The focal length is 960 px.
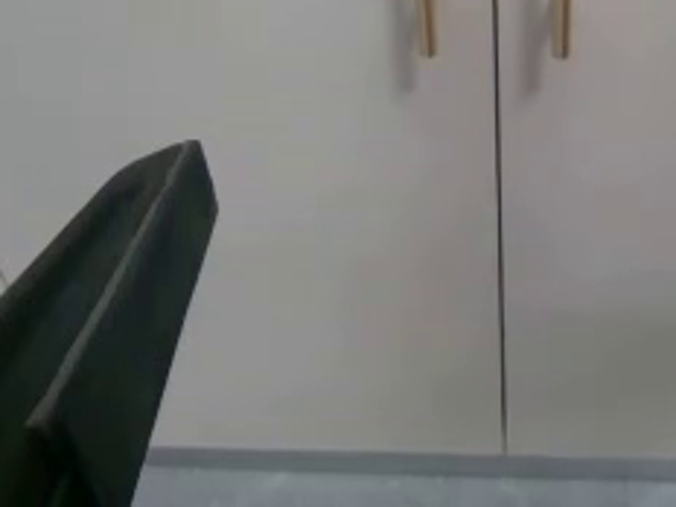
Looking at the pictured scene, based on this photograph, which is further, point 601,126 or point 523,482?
point 523,482

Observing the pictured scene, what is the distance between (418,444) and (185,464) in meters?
0.279

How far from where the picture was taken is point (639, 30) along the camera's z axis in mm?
551

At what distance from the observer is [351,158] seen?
2.168 feet

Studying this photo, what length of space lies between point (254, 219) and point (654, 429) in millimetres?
401

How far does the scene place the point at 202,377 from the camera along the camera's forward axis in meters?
0.850

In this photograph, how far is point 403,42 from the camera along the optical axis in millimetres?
589

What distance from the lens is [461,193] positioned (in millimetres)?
666

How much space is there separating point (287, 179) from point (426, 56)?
16.4 cm

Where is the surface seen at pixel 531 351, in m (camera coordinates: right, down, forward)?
(0.161, 0.081, 0.770)

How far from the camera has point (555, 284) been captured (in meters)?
0.713

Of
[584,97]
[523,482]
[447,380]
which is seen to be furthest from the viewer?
[523,482]

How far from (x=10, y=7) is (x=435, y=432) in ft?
1.612

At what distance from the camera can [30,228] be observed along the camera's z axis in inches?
29.83

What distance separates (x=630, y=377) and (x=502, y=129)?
0.278 m

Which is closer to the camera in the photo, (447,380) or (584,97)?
(584,97)

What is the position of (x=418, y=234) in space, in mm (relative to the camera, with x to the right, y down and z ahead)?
(61, -13, 699)

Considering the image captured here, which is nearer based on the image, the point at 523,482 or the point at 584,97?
the point at 584,97

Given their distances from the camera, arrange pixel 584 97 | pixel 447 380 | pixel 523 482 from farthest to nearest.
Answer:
pixel 523 482 > pixel 447 380 > pixel 584 97

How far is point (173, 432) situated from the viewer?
909 mm

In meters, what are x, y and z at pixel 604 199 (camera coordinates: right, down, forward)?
(0.188, -0.037, 0.648)

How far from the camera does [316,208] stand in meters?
0.698

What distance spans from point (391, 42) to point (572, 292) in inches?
9.98
